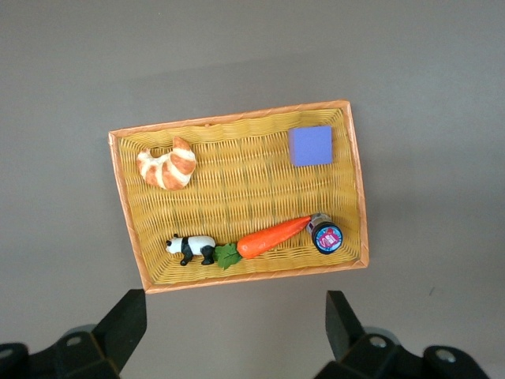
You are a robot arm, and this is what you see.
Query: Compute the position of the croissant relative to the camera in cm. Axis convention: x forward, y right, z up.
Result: (51.0, -14.3, 3.5)
